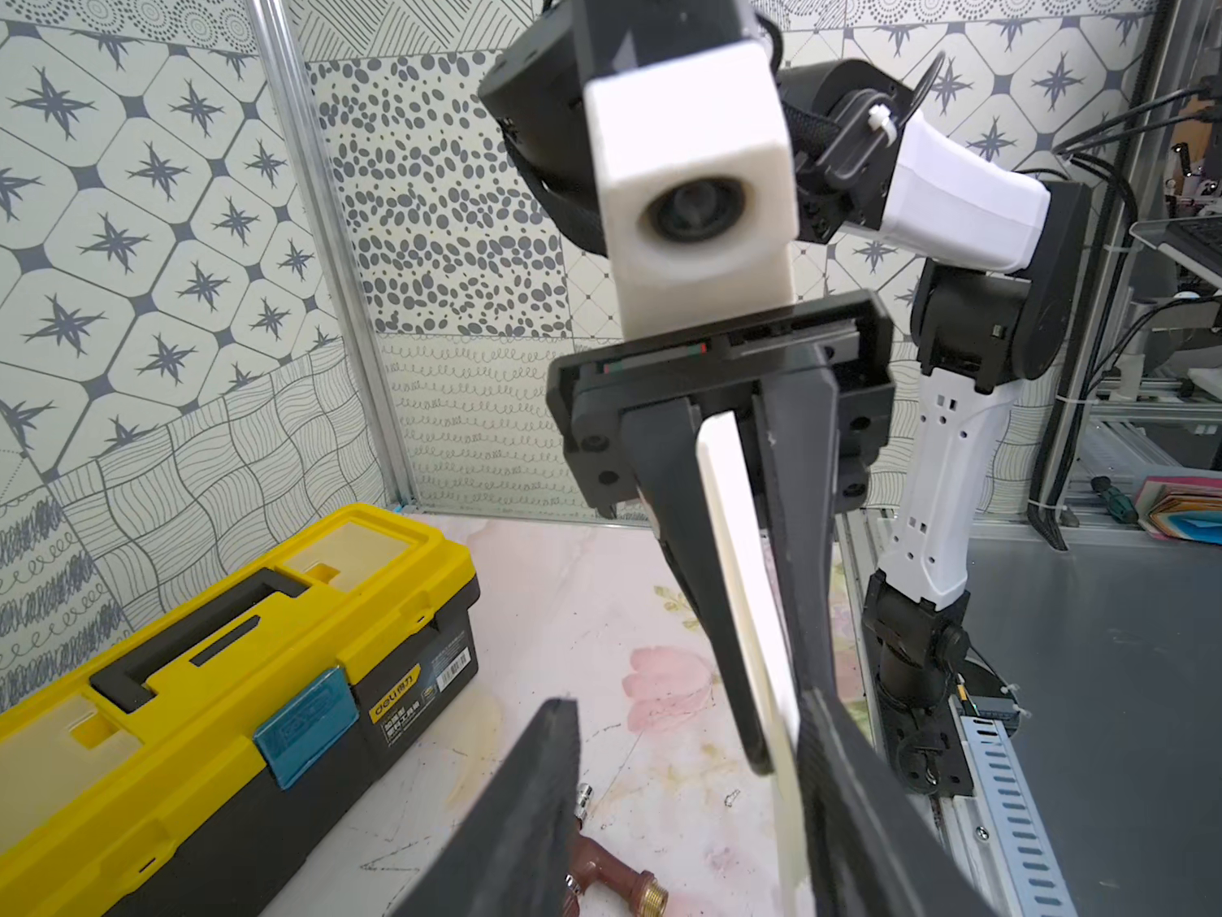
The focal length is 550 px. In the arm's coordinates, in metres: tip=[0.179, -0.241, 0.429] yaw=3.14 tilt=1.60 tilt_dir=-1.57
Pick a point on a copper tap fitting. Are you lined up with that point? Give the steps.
Copper tap fitting: at (619, 880)
Where the gripper would land if it went straight down: below the picture
Gap right in the picture ≈ -0.090 m
Gap up in the picture ≈ 0.175 m
Picture right, in the arm's axes = (cos(yaw), sin(yaw)) = (cos(3.14), sin(3.14)) = (-1.000, 0.002)
Picture up, in the arm's axes = (-sin(yaw), cos(yaw)) = (-0.002, -1.000)
Move = gap right * picture right + gap up * picture up = -0.090 * (-1.000, 0.002) + 0.175 * (-0.002, -1.000) = (0.090, -0.175) m
New position = tip + move = (0.179, -0.241) + (0.090, -0.175) = (0.269, -0.416) m
Length of the move = sqrt(0.090^2 + (-0.175)^2) = 0.197 m
Lined up (within 0.02 m)? 0.197 >= 0.02, so no
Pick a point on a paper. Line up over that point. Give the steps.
Paper: at (743, 548)
Where the gripper would land if it went straight down: below the picture
Gap right in the picture ≈ 0.013 m
Gap up in the picture ≈ 0.032 m
Picture right, in the arm's axes = (cos(yaw), sin(yaw)) = (cos(3.14), sin(3.14)) = (-1.000, 0.002)
Picture up, in the arm's axes = (-sin(yaw), cos(yaw)) = (-0.002, -1.000)
Move = gap right * picture right + gap up * picture up = 0.013 * (-1.000, 0.002) + 0.032 * (-0.002, -1.000) = (-0.013, -0.032) m
New position = tip + move = (0.179, -0.241) + (-0.013, -0.032) = (0.166, -0.273) m
Length of the move = sqrt((-0.013)^2 + (-0.032)^2) = 0.035 m
Lined up before moving (within 0.02 m)? 0.035 >= 0.02, so no
